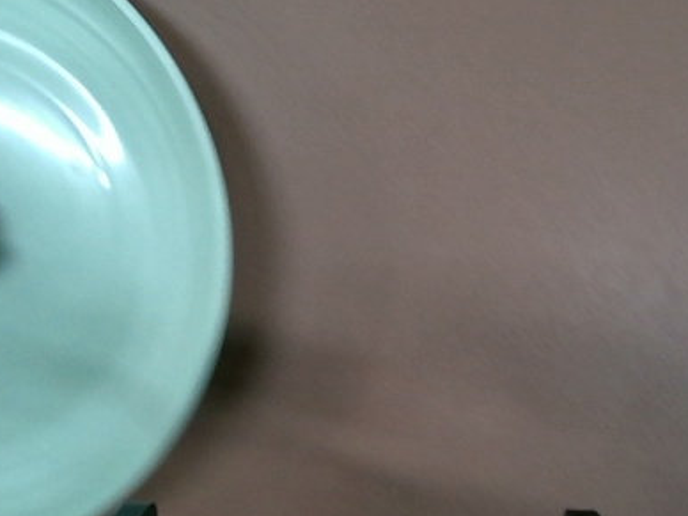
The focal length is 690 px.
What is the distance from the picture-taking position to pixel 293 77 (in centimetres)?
22.3

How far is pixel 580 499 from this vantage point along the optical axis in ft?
0.743

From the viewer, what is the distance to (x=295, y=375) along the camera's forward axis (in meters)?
0.228

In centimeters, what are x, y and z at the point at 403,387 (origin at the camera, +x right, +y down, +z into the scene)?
(2.0, 4.3, 22.7)

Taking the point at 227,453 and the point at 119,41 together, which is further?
the point at 227,453

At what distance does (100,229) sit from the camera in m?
0.223

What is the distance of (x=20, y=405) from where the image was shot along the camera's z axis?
226mm

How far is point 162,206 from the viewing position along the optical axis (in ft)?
0.708

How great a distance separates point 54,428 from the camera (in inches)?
8.76

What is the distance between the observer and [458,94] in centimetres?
22.1

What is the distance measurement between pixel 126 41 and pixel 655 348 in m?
0.192

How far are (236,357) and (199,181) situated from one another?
2.36 inches

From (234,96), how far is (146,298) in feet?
0.228

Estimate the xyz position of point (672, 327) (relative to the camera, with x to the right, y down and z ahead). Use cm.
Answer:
(11.1, 2.3, 22.2)

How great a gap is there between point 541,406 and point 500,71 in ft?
0.366

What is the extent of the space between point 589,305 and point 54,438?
0.178m

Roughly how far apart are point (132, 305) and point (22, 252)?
0.039 meters

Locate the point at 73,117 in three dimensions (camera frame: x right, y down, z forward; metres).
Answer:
(-0.083, -0.043, 0.222)

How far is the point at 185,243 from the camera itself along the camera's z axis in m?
0.212
